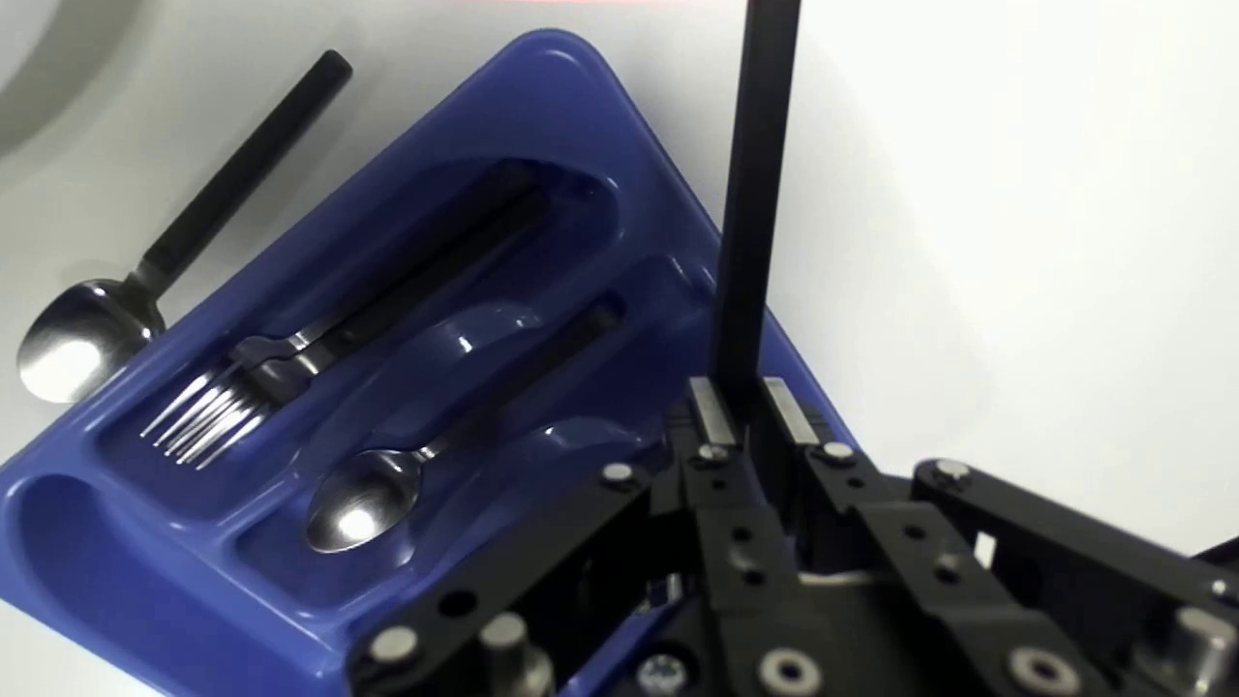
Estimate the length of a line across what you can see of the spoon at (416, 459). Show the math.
Physical size ~ 17.8 cm
Opposite edges: (308, 539), (618, 311)
Apparent size = sqrt((618 - 308)**2 + (539 - 311)**2) = 385 px
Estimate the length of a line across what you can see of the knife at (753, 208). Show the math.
Physical size ~ 1.2 cm
Opposite edges: (725, 205), (776, 211)
Apparent size = sqrt((776 - 725)**2 + (211 - 205)**2) = 51 px
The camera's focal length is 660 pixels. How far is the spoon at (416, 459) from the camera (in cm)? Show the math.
Distance from the camera = focal length * physical size / apparent size = 660 * 17.8 / 385 = 30.5 cm
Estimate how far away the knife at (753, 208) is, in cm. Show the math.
Distance from the camera = focal length * physical size / apparent size = 660 * 1.2 / 51 = 15.5 cm
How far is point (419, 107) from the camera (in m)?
0.248
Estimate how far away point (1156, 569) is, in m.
0.094
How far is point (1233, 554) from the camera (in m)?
0.368
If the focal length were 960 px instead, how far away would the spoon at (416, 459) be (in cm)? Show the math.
Distance from the camera = focal length * physical size / apparent size = 960 * 17.8 / 385 = 44.4 cm
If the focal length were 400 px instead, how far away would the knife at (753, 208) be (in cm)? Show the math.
Distance from the camera = focal length * physical size / apparent size = 400 * 1.2 / 51 = 9.4 cm
